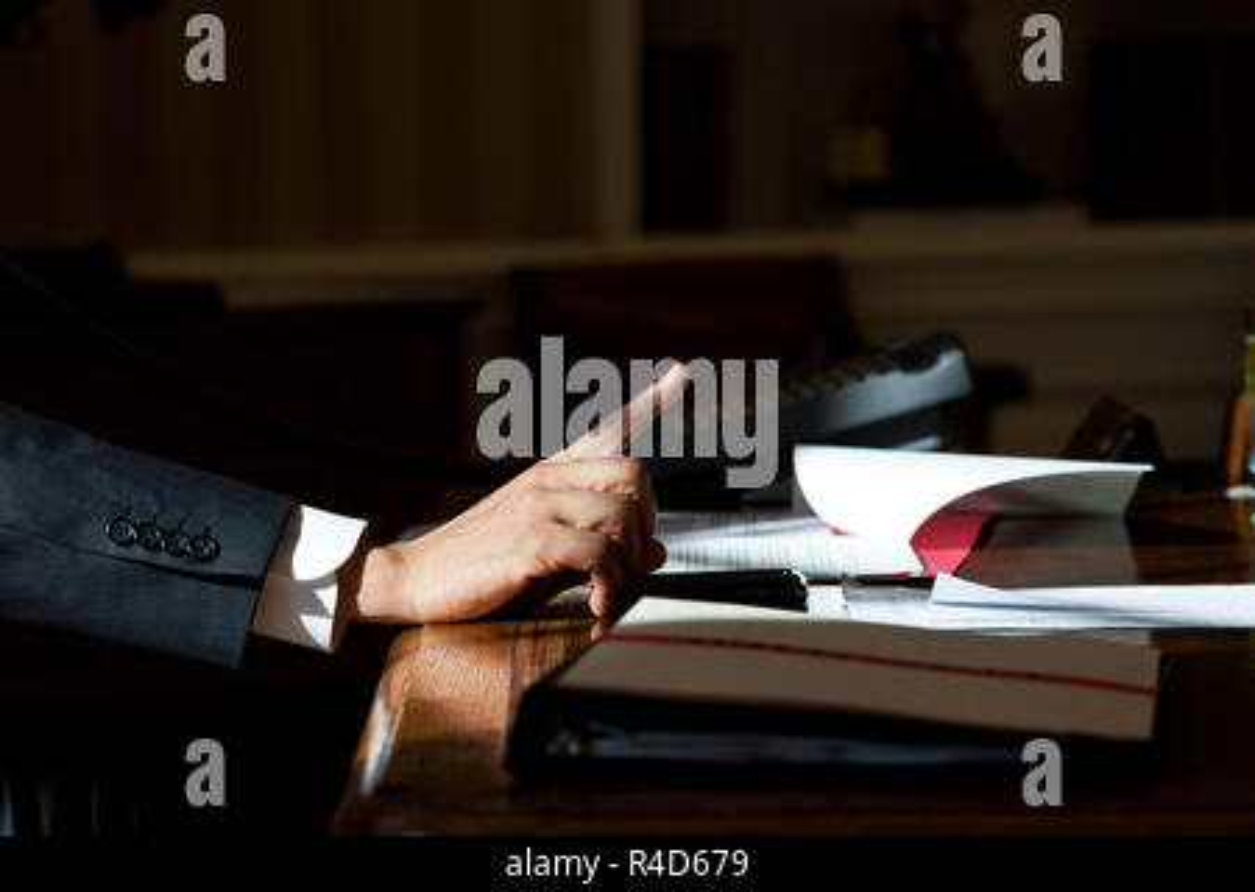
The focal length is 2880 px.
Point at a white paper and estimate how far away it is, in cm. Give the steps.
Position in the image: (949, 486)
Endpoints: (799, 486), (1136, 486)
Apparent span = 1136 − 799 = 337 px
Real span ≈ 18.7 cm
Depth = focal length × real span ÷ apparent span = 2880 × 18.7 ÷ 337 = 159.8 cm
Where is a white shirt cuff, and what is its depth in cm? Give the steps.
Position in the image: (308, 581)
Endpoints: (288, 642), (327, 514)
Apparent span = √((327 − 288)² + (642 − 514)²) = 134 px
Real span ≈ 6.8 cm
Depth = focal length × real span ÷ apparent span = 2880 × 6.8 ÷ 134 = 146.1 cm
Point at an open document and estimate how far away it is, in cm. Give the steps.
Position in the image: (893, 514)
Endpoints: (665, 542), (1150, 469)
Apparent span = √((1150 − 665)² + (542 − 469)²) = 490 px
Real span ≈ 27.2 cm
Depth = focal length × real span ÷ apparent span = 2880 × 27.2 ÷ 490 = 159.9 cm
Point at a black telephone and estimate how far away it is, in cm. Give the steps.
Position in the image: (846, 413)
Endpoints: (659, 494), (966, 363)
Apparent span = √((966 − 659)² + (494 − 363)²) = 334 px
Real span ≈ 21.0 cm
Depth = focal length × real span ÷ apparent span = 2880 × 21.0 ÷ 334 = 181.1 cm
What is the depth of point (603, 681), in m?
1.186
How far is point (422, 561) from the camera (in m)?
1.454
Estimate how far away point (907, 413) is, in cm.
182.4
